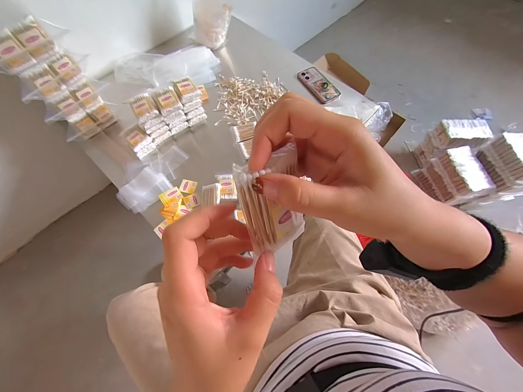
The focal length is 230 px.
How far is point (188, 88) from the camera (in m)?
0.648
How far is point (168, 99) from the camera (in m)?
0.624
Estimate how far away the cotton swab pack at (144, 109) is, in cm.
62.7
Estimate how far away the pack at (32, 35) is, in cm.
50.2
